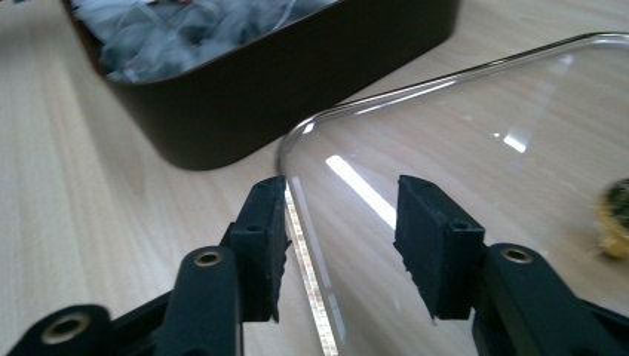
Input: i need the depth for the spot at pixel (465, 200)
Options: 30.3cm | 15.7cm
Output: 15.7cm
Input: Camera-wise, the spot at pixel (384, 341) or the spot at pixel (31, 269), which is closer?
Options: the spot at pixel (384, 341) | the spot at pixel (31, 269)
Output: the spot at pixel (384, 341)
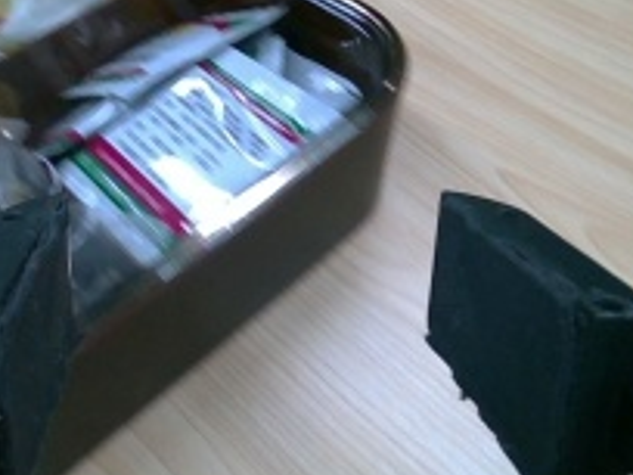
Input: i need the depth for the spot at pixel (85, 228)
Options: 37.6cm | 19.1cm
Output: 19.1cm
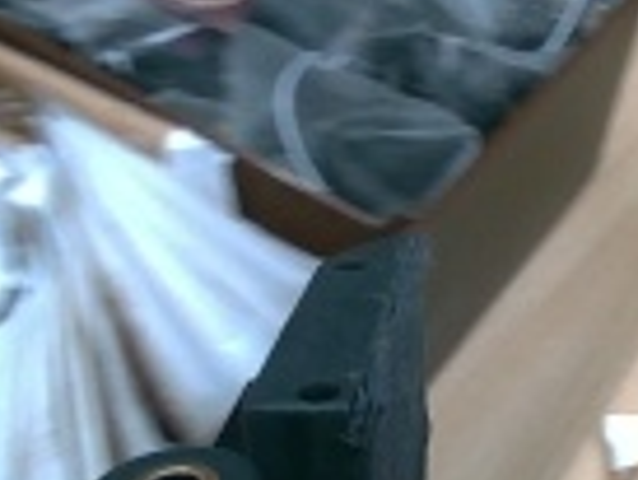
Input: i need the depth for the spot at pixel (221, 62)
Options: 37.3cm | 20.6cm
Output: 20.6cm
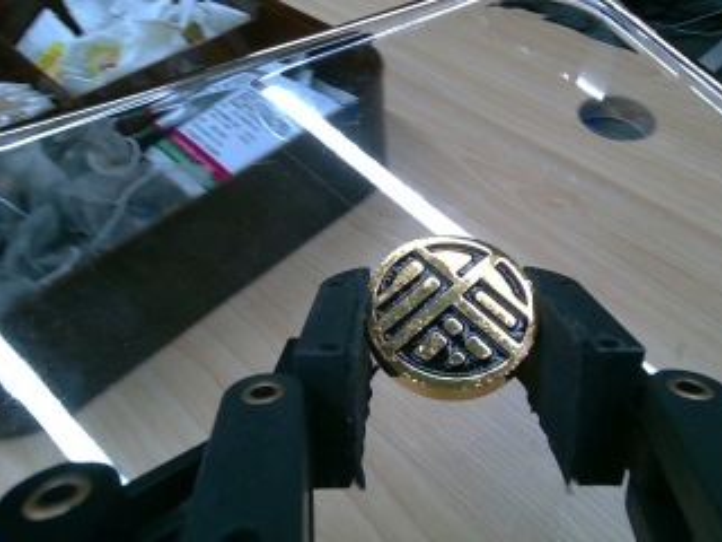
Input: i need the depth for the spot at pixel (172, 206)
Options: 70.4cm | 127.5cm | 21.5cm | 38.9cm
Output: 21.5cm
